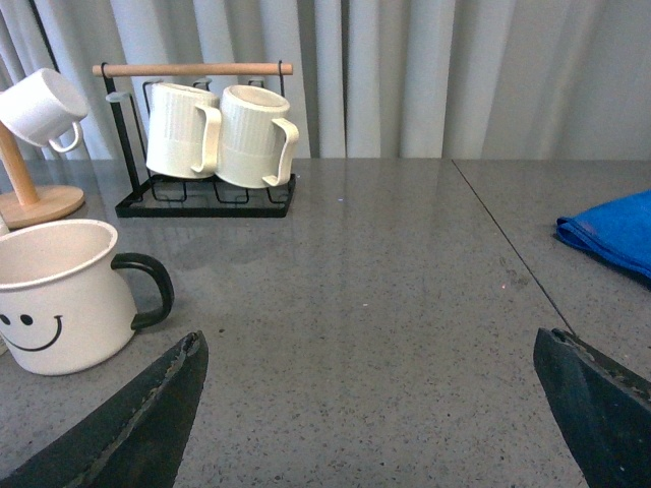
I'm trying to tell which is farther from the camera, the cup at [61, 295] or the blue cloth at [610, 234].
blue cloth

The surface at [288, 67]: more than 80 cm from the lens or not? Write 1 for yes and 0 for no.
0

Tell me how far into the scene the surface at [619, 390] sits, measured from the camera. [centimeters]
7.3

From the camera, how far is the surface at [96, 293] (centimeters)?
27.5

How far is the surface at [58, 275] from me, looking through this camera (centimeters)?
25.3

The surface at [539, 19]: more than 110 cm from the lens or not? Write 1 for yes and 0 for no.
0

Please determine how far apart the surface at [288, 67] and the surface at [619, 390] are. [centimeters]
47.4

